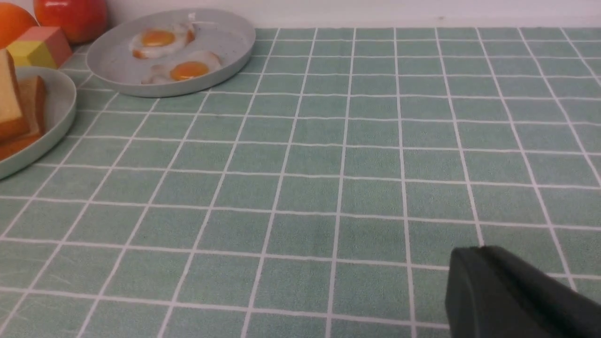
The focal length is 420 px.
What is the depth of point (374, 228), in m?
0.300
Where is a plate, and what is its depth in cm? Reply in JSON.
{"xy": [226, 35], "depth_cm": 52.2}
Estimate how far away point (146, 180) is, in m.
0.351
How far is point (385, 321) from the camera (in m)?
0.248
